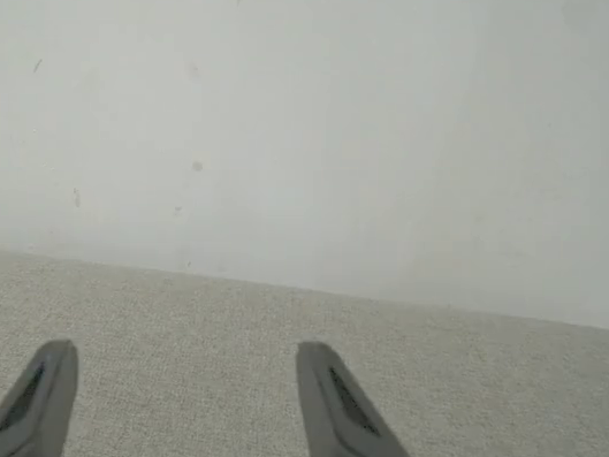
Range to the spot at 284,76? 0.510 m
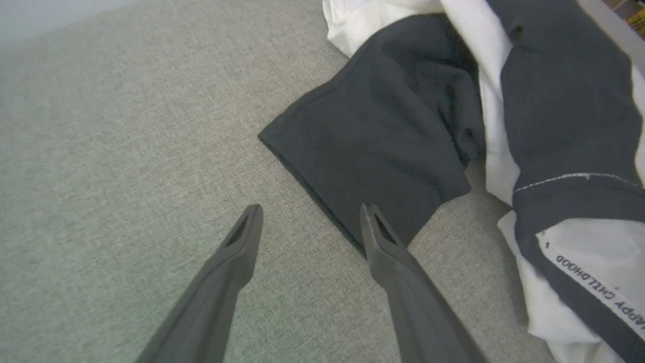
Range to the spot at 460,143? 0.146 m
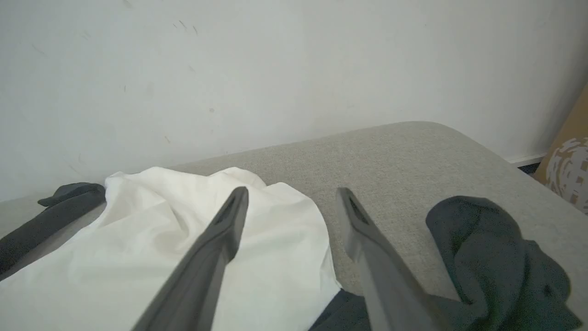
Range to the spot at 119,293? 0.195 m
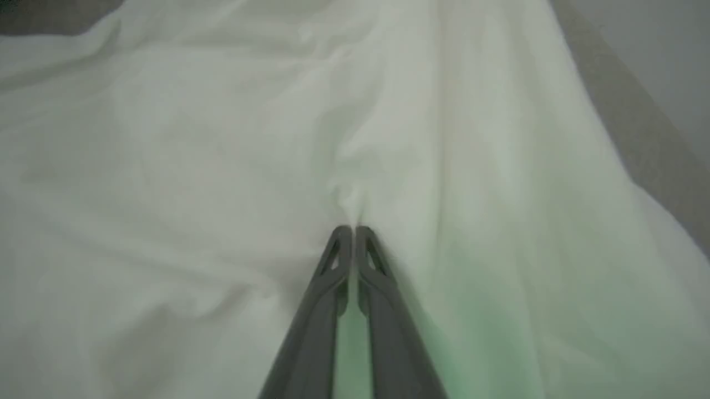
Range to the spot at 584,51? 0.165 m
